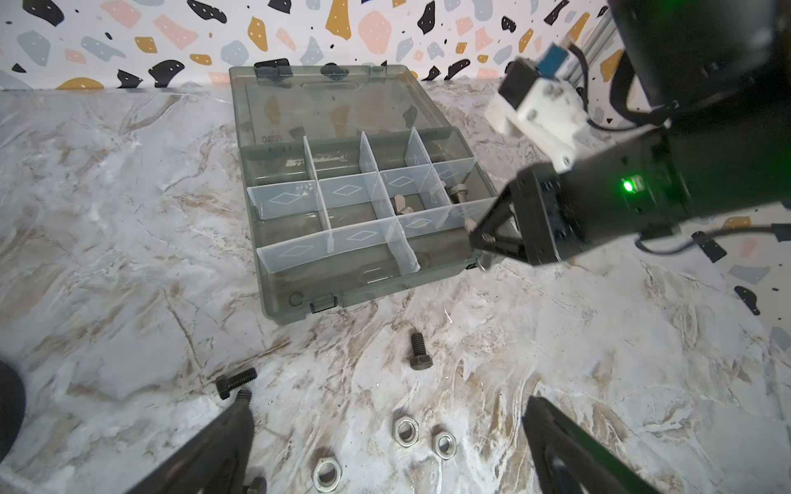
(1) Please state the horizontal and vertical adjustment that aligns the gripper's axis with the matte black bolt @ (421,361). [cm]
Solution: 3.1 to the right; 12.7 down
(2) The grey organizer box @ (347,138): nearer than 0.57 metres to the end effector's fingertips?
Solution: yes
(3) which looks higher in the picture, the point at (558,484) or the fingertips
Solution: the fingertips
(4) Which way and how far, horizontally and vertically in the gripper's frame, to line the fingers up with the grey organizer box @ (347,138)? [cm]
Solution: 5.6 to the left; 5.4 up
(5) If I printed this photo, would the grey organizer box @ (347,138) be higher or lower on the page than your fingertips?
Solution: higher
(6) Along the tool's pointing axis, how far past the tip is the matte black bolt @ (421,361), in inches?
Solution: 5.7
